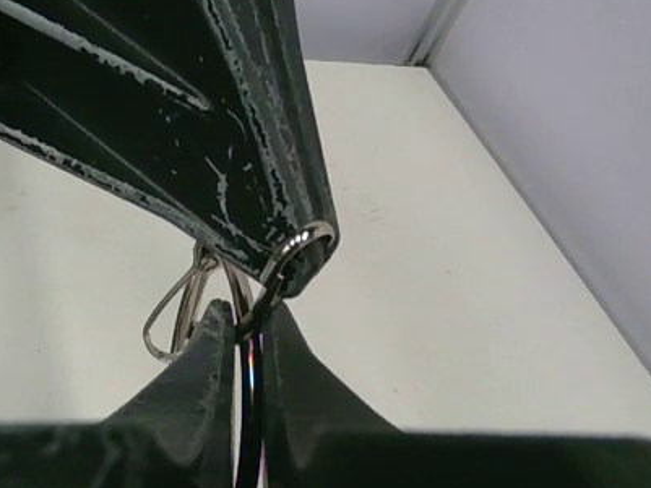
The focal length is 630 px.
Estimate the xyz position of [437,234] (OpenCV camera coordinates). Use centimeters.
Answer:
(11.9, -1.1, 70.2)

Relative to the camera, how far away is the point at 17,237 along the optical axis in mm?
495

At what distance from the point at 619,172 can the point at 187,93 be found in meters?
0.719

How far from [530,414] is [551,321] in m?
0.127

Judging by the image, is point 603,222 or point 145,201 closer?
point 145,201

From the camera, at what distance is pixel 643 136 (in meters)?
0.707

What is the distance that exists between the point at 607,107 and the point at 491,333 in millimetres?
303

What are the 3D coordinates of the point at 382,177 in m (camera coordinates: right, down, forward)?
(0.063, -0.076, 0.730)

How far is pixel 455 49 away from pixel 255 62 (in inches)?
34.79

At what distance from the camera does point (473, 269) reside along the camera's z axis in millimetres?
687

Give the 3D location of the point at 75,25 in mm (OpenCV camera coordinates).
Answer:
(-43, -38, 105)

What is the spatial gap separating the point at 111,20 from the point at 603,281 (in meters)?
0.742

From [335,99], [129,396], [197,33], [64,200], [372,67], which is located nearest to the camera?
[197,33]

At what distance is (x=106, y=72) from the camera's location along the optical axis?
0.109 meters

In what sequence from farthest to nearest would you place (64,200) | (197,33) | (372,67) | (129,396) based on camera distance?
(372,67)
(64,200)
(129,396)
(197,33)

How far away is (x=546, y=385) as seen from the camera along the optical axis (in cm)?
62.1

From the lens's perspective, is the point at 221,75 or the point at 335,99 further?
the point at 335,99

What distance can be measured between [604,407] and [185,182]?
615 mm

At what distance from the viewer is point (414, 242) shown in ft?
2.231

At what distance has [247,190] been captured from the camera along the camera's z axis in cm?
11.1

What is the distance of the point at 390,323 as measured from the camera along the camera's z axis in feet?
1.948

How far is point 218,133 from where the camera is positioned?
0.108 metres

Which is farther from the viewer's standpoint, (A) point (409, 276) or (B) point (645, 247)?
(B) point (645, 247)
